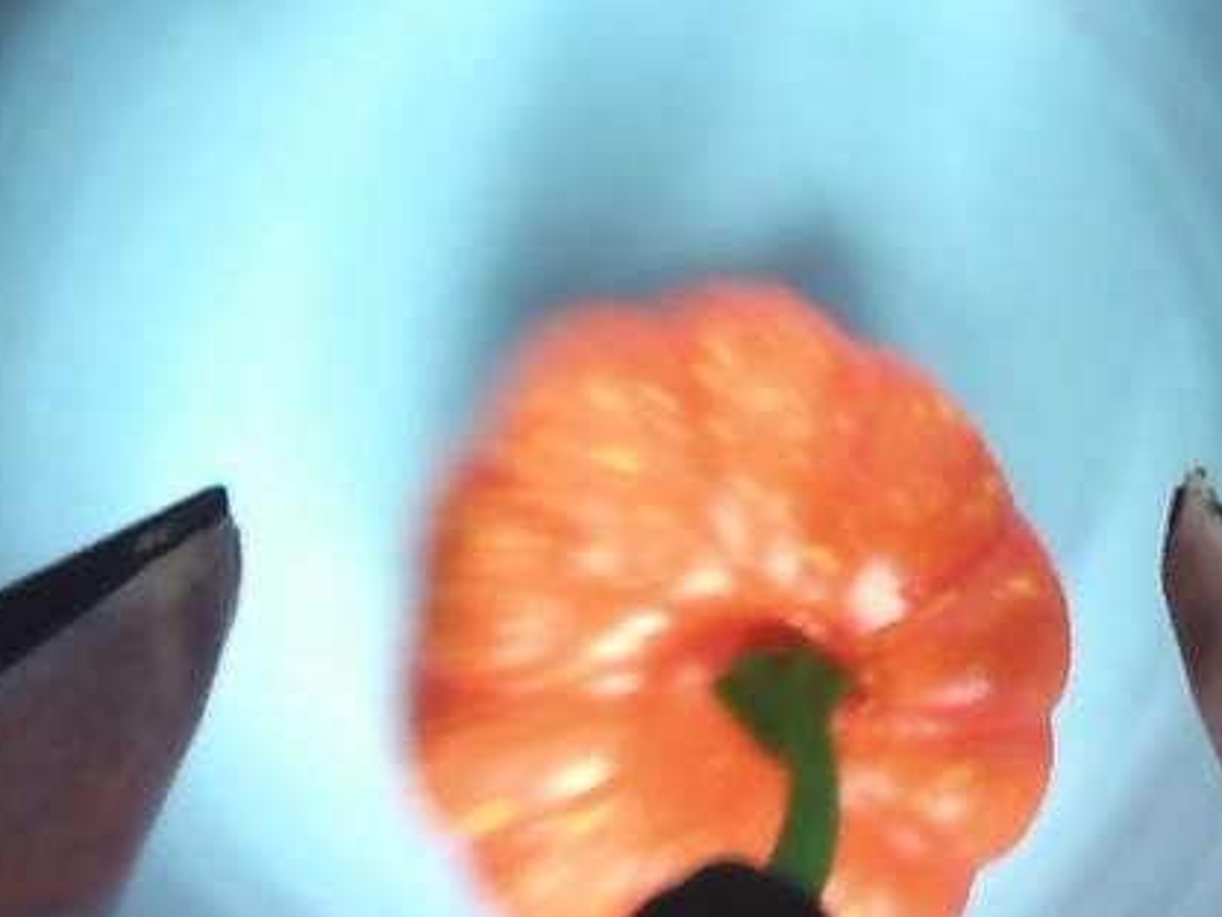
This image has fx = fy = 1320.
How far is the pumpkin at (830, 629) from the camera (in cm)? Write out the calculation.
Real size ≈ 7.0 cm
Opposite edges: (421, 616), (1070, 638)
Size in pixels = sqrt((1070 - 421)^2 + (638 - 616)^2) = 649 px
Distance from the camera = focal length * real size / size in pixels = 1320 * 7.0 / 649 = 14.2 cm
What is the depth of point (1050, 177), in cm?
19.5
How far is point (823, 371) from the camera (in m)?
0.14
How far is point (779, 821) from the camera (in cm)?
13.6
